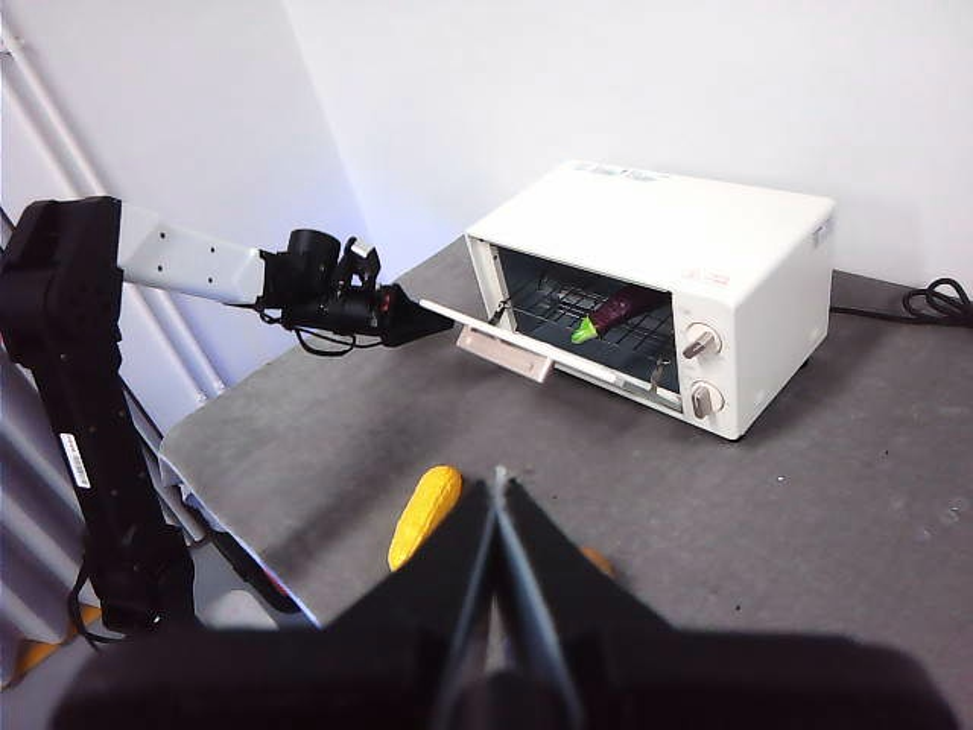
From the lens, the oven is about 68.3 centimeters away.
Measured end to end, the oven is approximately 41.6 centimeters.
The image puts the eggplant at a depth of 73.9 centimeters.
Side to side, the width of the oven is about 26.8 centimeters.
